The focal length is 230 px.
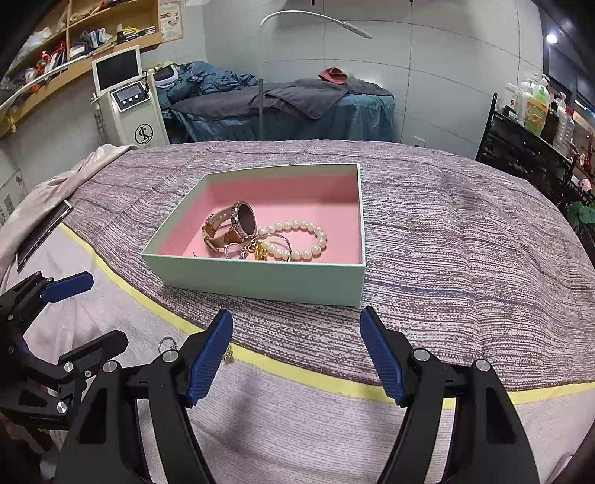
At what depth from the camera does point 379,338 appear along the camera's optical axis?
88 mm

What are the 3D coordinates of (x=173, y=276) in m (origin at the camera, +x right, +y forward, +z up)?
(-0.115, 0.189, -0.024)

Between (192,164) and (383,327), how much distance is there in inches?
17.71

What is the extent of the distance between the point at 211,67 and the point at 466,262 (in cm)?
208.9

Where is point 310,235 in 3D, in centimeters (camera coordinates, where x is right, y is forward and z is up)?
(1.3, 23.2, 1.5)

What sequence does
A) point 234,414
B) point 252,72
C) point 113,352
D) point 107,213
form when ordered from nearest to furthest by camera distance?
point 113,352 → point 234,414 → point 107,213 → point 252,72

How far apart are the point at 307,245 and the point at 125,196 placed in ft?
1.250

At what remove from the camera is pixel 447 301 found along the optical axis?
0.154 meters

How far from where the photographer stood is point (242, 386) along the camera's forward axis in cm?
13.4

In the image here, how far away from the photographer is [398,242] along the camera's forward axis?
0.209m

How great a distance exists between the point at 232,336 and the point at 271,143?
1.350 ft

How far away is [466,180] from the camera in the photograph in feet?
0.882

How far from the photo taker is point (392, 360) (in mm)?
73

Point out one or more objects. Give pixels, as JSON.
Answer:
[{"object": "ring", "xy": [168, 344]}]

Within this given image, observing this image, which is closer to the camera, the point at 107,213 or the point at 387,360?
the point at 387,360

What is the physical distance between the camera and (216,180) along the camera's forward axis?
0.276 meters

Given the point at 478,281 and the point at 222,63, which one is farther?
the point at 222,63

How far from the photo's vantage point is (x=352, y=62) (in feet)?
3.311
